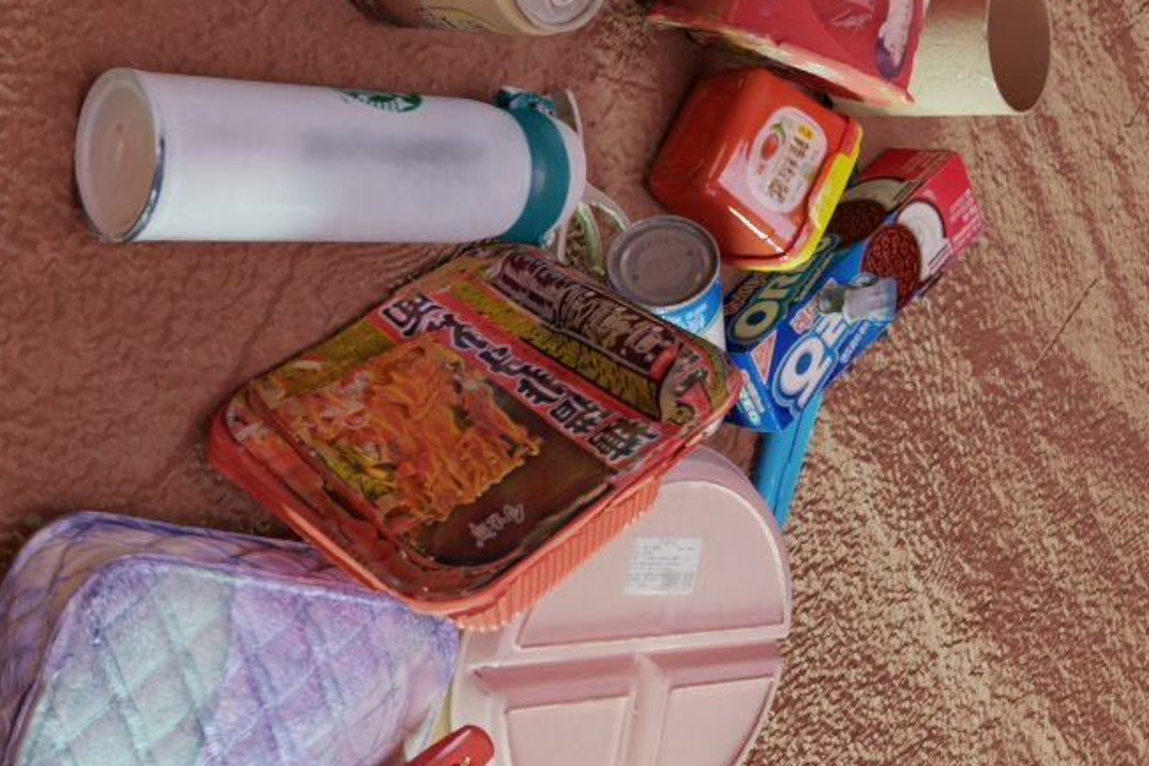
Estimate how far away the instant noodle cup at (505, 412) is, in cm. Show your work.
Opposite edges: (587, 276), (339, 565)
Real size: about 16.3 cm
Size in the image = sqrt((587 - 339)^2 + (565 - 276)^2) = 381 px
Focal length: about 1620 px
Distance = focal length * real size / size in the image = 1620 * 16.3 / 381 = 69.3 cm
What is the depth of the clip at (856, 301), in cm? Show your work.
Opposite edges: (816, 298), (896, 299)
Real size: about 4.3 cm
Size in the image = sqrt((896 - 816)^2 + (299 - 298)^2) = 80 px
Distance = focal length * real size / size in the image = 1620 * 4.3 / 80 = 87.1 cm
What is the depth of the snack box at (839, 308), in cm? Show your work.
Opposite edges: (968, 174), (727, 419)
Real size: about 19.4 cm
Size in the image = sqrt((968 - 727)^2 + (419 - 174)^2) = 344 px
Distance = focal length * real size / size in the image = 1620 * 19.4 / 344 = 91.4 cm
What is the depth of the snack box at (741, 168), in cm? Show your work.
Opposite edges: (810, 95), (722, 260)
Real size: about 9.8 cm
Size in the image = sqrt((810 - 722)^2 + (260 - 95)^2) = 187 px
Distance = focal length * real size / size in the image = 1620 * 9.8 / 187 = 84.9 cm
